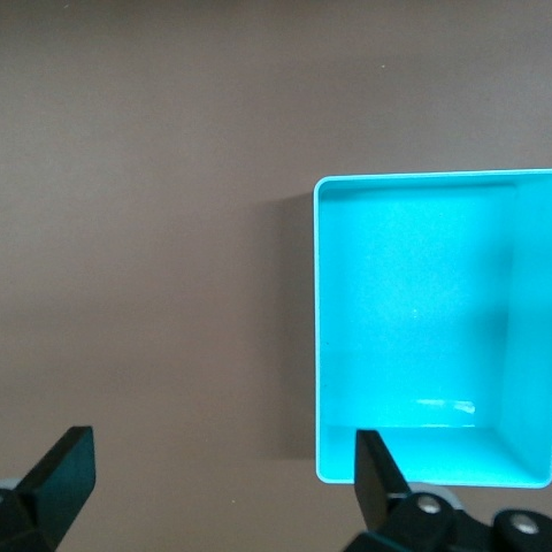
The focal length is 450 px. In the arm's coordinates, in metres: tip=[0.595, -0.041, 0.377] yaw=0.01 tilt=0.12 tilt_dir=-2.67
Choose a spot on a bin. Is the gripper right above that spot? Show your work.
Bin: pixel (550, 322)
Spot straight below the gripper: (279, 274)
Error right in the image ≈ 0.273 m
Error up in the image ≈ -0.035 m
Image right, in the arm's axes = (cos(yaw), sin(yaw)) = (cos(0.01), sin(0.01)) = (1.000, 0.010)
Image up, in the arm's axes = (-sin(yaw), cos(yaw)) = (-0.010, 1.000)
Move = error right × image right + error up × image up = 0.273 × (1.000, 0.010) + (-0.035) × (-0.010, 1.000) = (0.273, -0.032) m
Goal = tip + move = (0.595, -0.041) + (0.273, -0.032) = (0.868, -0.073) m
Length of the move = √(0.273² + (-0.032)²) = 0.275 m
Lined up (within 0.02 m)? 0.275 ≥ 0.02, so no
